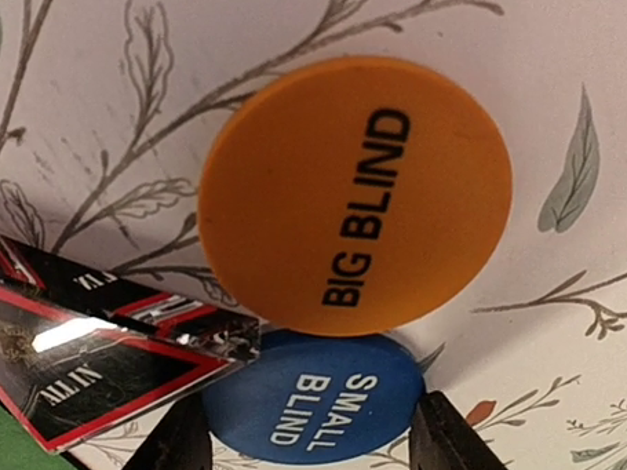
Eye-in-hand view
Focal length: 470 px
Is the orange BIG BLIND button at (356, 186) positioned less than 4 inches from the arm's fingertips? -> yes
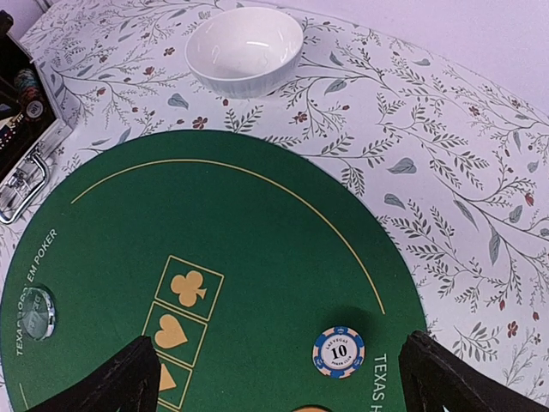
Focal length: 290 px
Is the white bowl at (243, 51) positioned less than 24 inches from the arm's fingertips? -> yes
